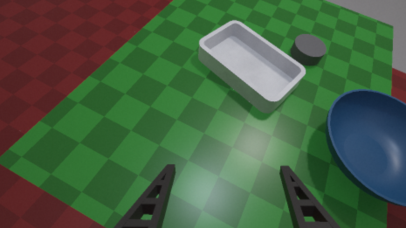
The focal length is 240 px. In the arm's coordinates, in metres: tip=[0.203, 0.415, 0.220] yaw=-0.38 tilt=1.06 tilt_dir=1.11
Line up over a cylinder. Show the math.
Cylinder: at (308, 49)
Spot straight below the gripper: (206, 214)
Gap right in the image ≈ 0.159 m
Gap up in the image ≈ 0.255 m
Image right, in the arm's axes = (cos(yaw), sin(yaw)) = (cos(-0.38), sin(-0.38)) = (0.929, -0.371)
Image up, in the arm's axes = (-sin(yaw), cos(yaw)) = (0.371, 0.929)
Move = gap right × image right + gap up × image up = 0.159 × (0.929, -0.371) + 0.255 × (0.371, 0.929) = (0.242, 0.178) m
New position = tip + move = (0.203, 0.415) + (0.242, 0.178) = (0.445, 0.593) m
Length of the move = √(0.242² + 0.178²) = 0.300 m
Lined up before moving (within 0.02 m)? 0.300 ≥ 0.02, so no
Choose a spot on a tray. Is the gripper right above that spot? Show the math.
Tray: at (252, 64)
Spot straight below the gripper: (206, 214)
Gap right in the image ≈ 0.065 m
Gap up in the image ≈ 0.226 m
Image right, in the arm's axes = (cos(yaw), sin(yaw)) = (cos(-0.38), sin(-0.38)) = (0.929, -0.371)
Image up, in the arm's axes = (-sin(yaw), cos(yaw)) = (0.371, 0.929)
Move = gap right × image right + gap up × image up = 0.065 × (0.929, -0.371) + 0.226 × (0.371, 0.929) = (0.144, 0.186) m
New position = tip + move = (0.203, 0.415) + (0.144, 0.186) = (0.347, 0.601) m
Length of the move = √(0.144² + 0.186²) = 0.235 m
Lined up (within 0.02 m)? 0.235 ≥ 0.02, so no
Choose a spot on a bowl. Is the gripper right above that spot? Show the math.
Bowl: at (388, 149)
Spot straight below the gripper: (206, 214)
Gap right in the image ≈ 0.254 m
Gap up in the image ≈ 0.090 m
Image right, in the arm's axes = (cos(yaw), sin(yaw)) = (cos(-0.38), sin(-0.38)) = (0.929, -0.371)
Image up, in the arm's axes = (-sin(yaw), cos(yaw)) = (0.371, 0.929)
Move = gap right × image right + gap up × image up = 0.254 × (0.929, -0.371) + 0.090 × (0.371, 0.929) = (0.269, -0.011) m
New position = tip + move = (0.203, 0.415) + (0.269, -0.011) = (0.472, 0.404) m
Length of the move = √(0.269² + (-0.011)²) = 0.269 m
Lined up (within 0.02 m)? 0.269 ≥ 0.02, so no
